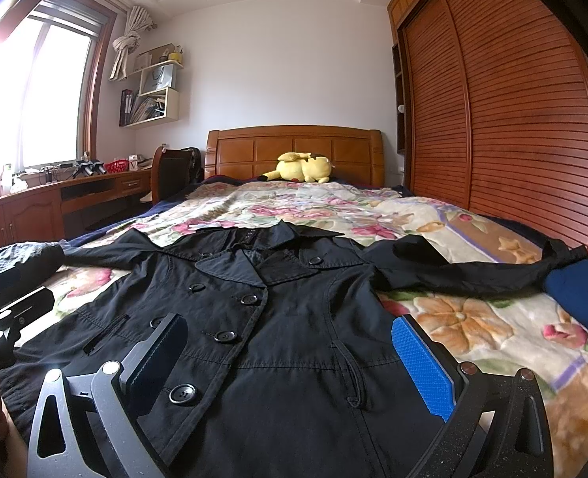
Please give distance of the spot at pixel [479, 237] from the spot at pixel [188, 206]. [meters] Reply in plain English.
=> It comes to 1.206 m.
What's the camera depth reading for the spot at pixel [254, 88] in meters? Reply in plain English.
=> It's about 1.739 m away.
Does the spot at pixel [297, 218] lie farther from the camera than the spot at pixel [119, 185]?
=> Nope.
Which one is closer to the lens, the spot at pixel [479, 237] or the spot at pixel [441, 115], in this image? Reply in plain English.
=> Going with the spot at pixel [479, 237].
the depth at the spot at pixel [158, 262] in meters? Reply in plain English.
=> About 0.401 m.
